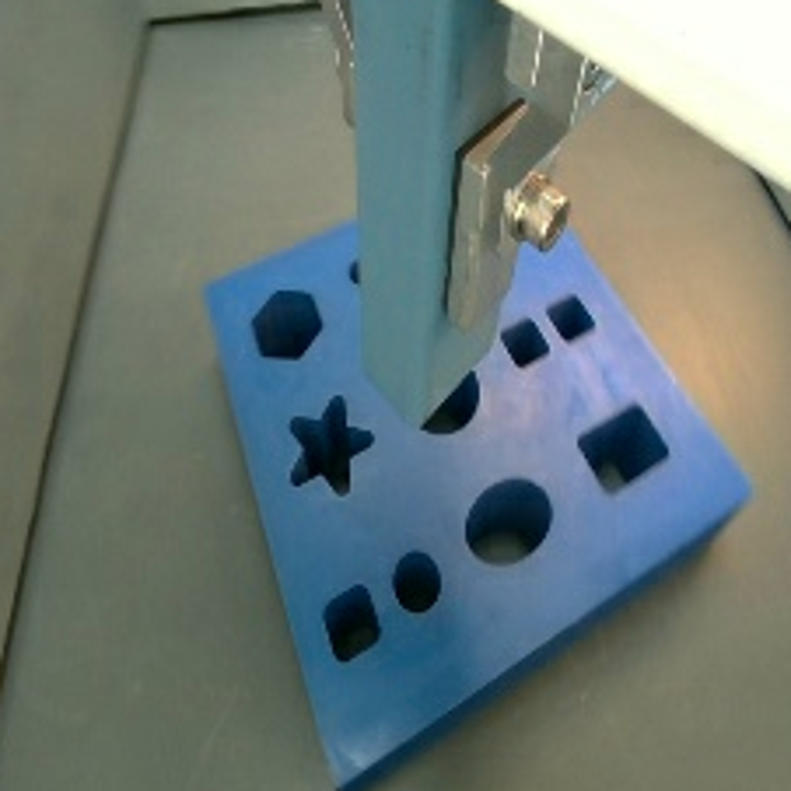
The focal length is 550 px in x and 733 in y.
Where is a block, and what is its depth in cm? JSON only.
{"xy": [428, 572], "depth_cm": 27.1}
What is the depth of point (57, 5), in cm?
48.0
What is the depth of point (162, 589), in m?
0.31
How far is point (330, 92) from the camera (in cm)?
52.1
